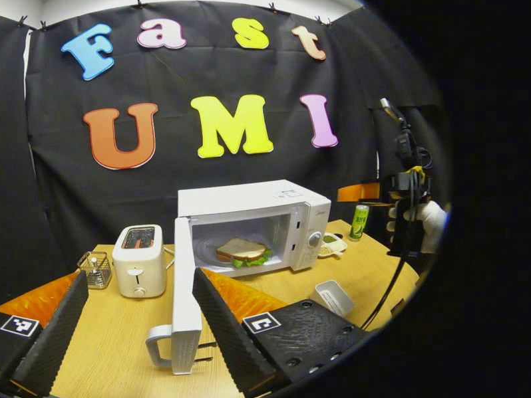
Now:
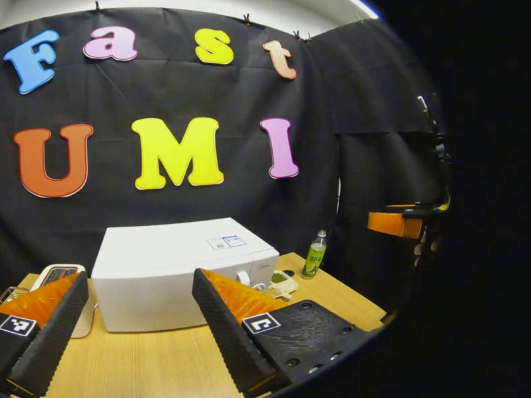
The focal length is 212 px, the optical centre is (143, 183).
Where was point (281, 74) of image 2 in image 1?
[312, 56]
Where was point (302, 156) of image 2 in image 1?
[340, 128]
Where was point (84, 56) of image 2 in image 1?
[139, 45]
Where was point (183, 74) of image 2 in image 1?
[228, 58]
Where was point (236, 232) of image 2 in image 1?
[292, 188]
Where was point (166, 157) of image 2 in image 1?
[222, 129]
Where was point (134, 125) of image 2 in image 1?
[193, 103]
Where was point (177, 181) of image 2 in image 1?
[233, 150]
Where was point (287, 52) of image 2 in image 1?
[314, 36]
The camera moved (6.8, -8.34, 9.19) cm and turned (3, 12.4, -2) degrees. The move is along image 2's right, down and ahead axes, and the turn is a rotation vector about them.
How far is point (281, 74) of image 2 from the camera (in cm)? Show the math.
Same point in image 1: (312, 56)
Lens distortion: too large to triangulate
Depth: about 71.2 cm
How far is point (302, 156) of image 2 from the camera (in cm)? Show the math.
Same point in image 1: (340, 128)
Lens distortion: too large to triangulate
Depth: about 74.3 cm
